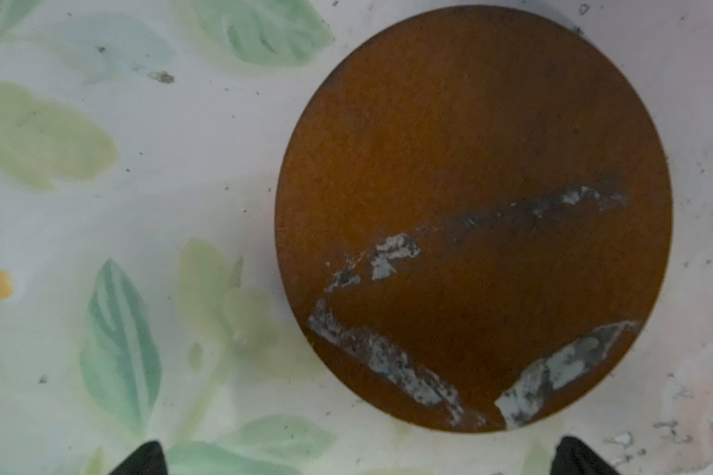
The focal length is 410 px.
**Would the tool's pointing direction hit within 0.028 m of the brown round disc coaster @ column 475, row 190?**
No

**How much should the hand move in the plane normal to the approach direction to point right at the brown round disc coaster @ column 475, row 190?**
Right 32 mm, up 41 mm

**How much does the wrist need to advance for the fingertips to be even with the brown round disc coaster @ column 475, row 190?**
42 mm

